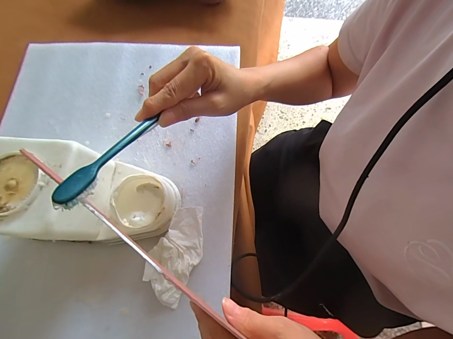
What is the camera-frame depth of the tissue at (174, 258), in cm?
30.6
